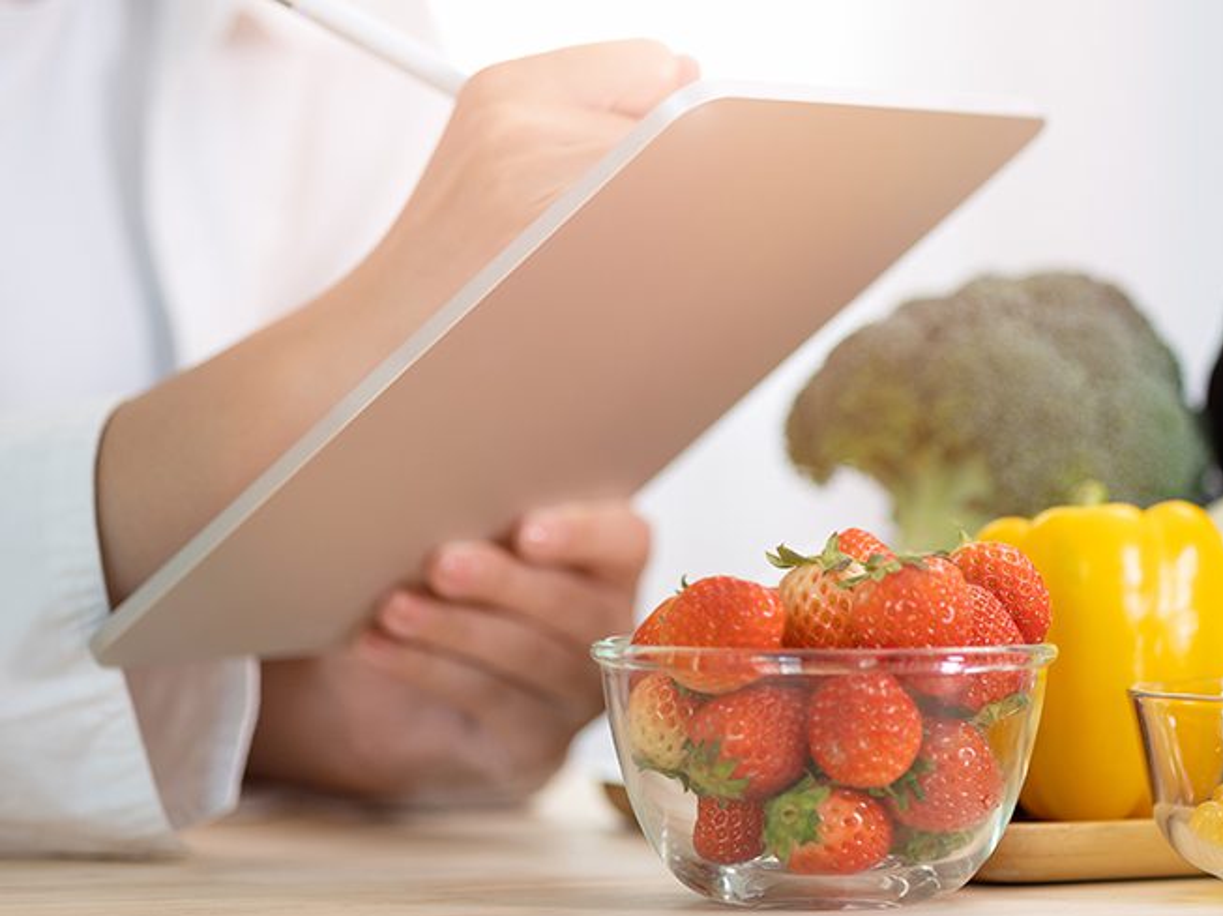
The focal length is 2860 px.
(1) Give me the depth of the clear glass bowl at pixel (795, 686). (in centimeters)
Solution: 65.0 cm
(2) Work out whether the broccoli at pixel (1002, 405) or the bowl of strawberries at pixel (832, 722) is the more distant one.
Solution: the broccoli
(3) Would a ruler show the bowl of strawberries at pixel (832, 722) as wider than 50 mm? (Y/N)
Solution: Y
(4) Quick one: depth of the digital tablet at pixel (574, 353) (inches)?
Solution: 30.5 in
